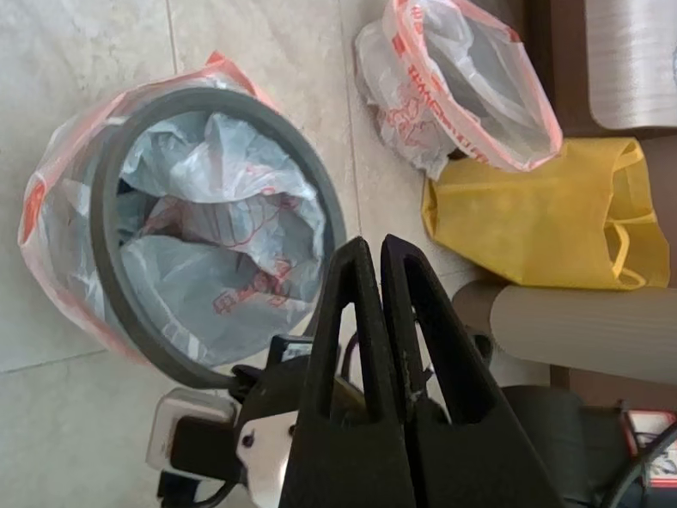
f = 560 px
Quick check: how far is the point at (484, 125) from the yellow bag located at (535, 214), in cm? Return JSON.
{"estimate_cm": 17.7}
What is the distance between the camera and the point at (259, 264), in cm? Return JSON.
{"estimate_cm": 57.2}
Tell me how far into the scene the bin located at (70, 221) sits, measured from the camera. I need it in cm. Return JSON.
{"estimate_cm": 42.6}
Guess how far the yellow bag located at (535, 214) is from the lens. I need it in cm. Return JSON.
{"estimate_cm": 91.8}
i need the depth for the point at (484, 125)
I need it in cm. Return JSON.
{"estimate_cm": 84.9}
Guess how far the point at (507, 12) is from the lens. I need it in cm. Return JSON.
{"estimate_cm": 108.0}
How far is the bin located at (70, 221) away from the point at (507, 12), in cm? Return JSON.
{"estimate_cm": 94.4}
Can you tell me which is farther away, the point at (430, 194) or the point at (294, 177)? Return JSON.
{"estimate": "point at (430, 194)"}
